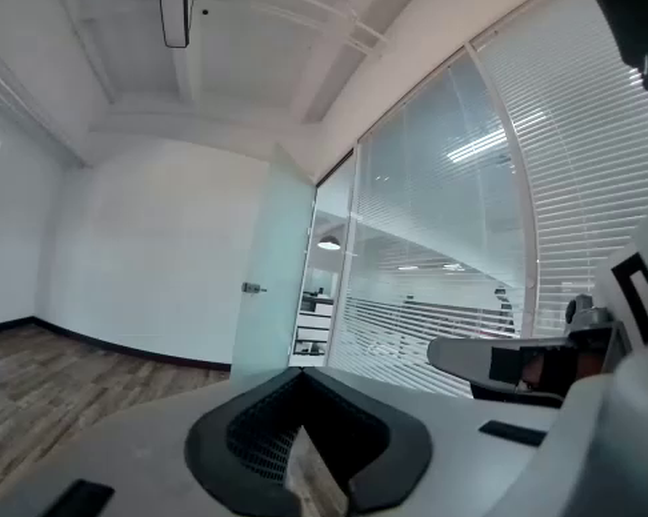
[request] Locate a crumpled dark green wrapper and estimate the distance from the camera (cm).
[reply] I can't spot any crumpled dark green wrapper.
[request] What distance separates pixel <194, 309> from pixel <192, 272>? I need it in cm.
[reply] They're about 40 cm apart.
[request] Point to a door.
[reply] <274, 269>
